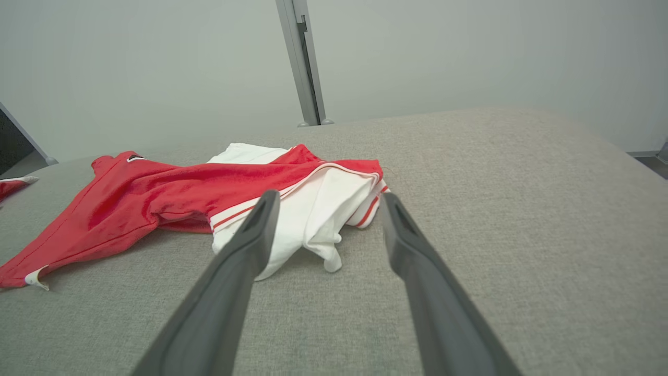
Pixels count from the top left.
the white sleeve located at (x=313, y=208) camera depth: 7.5 inches.
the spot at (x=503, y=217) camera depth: 8.7 inches.
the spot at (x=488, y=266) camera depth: 7.5 inches.
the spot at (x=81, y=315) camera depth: 8.0 inches.
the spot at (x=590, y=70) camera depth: 22.9 inches.
